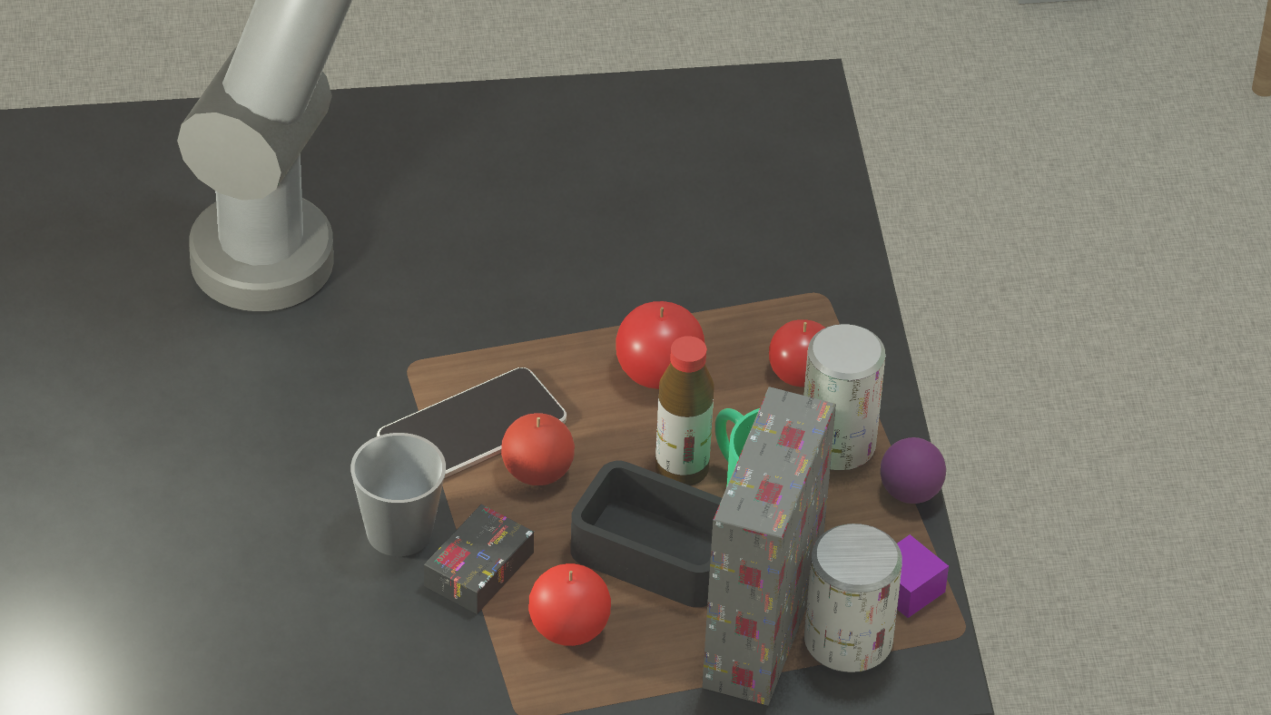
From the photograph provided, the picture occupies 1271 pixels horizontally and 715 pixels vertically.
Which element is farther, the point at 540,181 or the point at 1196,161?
the point at 1196,161

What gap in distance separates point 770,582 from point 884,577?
0.11 m

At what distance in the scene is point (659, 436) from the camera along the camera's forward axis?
11.706 ft

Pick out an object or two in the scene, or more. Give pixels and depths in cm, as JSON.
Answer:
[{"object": "block", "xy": [919, 576], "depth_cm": 348.6}]

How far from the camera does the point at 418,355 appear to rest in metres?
3.69

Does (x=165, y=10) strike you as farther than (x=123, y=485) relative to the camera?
Yes

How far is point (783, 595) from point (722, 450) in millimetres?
259

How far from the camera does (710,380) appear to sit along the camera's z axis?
3528 mm

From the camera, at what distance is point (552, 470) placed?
11.669ft

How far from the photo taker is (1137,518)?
451.9 cm

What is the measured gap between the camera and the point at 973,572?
4459 millimetres

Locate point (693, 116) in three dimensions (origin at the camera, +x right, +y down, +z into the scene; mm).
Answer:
(54, -226, 3920)

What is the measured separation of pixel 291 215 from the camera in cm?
369.4

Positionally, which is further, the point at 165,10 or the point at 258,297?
the point at 165,10

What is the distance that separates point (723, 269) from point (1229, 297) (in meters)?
1.15

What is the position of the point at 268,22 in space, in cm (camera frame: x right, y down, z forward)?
(-30.8, -28.1, 349.9)

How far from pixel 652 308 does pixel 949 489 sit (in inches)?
38.32

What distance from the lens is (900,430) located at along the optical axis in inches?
143.60
